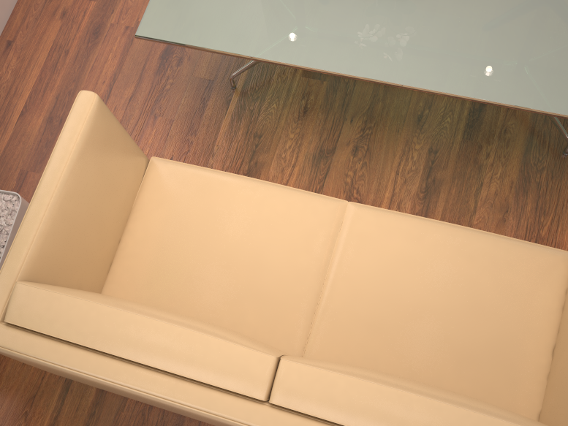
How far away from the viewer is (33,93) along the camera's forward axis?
123 inches

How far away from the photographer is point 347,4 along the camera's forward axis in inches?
95.0

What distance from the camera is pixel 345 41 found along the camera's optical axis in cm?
235

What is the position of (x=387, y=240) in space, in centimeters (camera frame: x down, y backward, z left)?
(9, -219, -35)

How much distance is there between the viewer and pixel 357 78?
230 centimetres

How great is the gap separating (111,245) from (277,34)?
963 mm

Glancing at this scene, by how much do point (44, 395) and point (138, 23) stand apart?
1.80m

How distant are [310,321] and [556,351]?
0.77 meters

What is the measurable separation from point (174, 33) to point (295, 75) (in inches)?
28.0

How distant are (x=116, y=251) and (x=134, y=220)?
0.43 feet

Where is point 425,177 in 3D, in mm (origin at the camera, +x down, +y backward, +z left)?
(-145, -2725, -588)

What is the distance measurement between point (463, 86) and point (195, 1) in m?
1.04

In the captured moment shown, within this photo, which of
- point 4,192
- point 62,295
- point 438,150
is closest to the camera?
point 62,295

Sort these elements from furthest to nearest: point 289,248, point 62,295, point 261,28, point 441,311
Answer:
point 261,28
point 289,248
point 441,311
point 62,295

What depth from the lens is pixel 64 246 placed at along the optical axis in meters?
2.03

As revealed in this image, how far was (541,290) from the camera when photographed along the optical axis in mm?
2067

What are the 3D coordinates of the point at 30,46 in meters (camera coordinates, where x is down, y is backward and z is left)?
(-0.81, -3.23, 1.25)

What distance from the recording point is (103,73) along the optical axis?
3.12 meters

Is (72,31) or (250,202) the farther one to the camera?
(72,31)

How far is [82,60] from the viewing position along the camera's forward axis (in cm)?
316

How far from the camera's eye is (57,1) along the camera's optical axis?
333 cm

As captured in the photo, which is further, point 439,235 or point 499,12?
point 499,12
